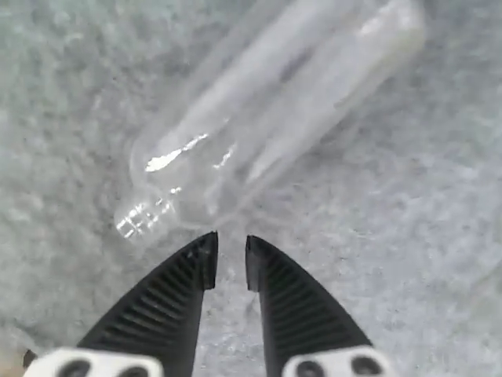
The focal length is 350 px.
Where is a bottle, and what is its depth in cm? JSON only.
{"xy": [300, 60], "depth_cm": 12.9}
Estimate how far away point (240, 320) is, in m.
0.172
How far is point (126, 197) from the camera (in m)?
0.148
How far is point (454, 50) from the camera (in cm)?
12.8
